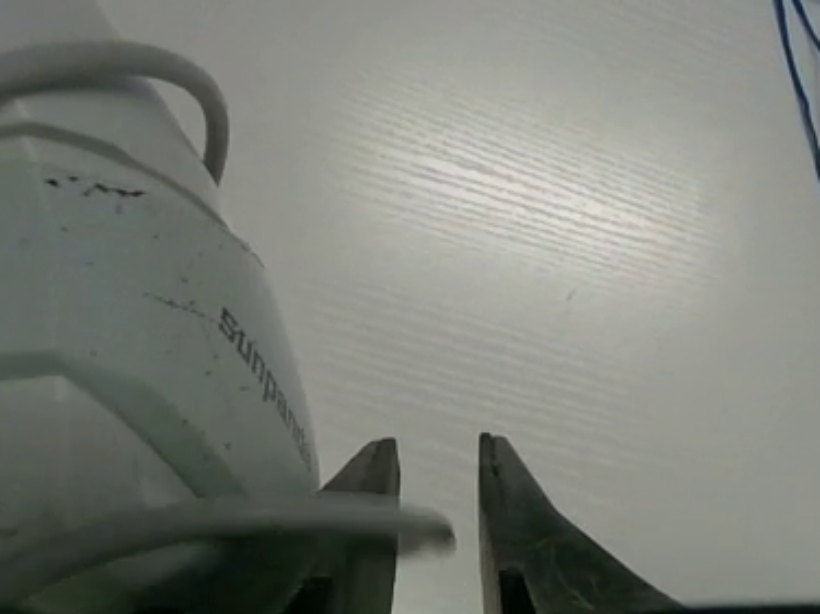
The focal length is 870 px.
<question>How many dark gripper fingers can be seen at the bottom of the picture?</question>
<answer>Two fingers.</answer>
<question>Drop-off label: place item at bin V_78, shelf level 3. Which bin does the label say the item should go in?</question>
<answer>Bin V_78</answer>
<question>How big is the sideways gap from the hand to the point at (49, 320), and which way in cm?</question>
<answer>4.1 cm to the left</answer>
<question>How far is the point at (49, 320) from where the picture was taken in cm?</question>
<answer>about 9.4 cm</answer>
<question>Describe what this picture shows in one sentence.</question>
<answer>A scuffed white device with a pale cable and dark lettering sits at the left on a white surface, with two dark gripper fingers at the bottom and thin blue wires in the top right corner.</answer>
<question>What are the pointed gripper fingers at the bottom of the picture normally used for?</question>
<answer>They are used to grasp and hold objects.</answer>
